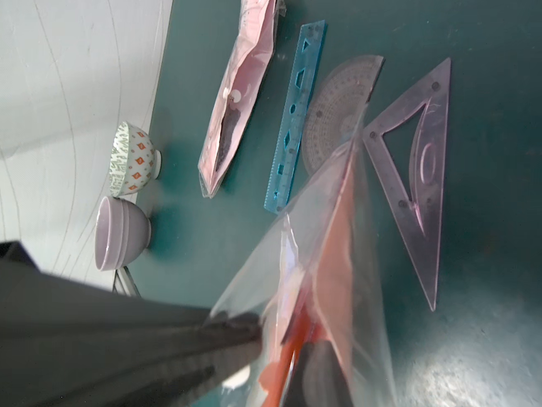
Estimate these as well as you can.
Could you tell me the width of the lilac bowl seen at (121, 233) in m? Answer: 0.096m
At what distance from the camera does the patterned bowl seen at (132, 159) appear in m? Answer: 0.441m
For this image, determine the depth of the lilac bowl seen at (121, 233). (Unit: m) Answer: 0.446m
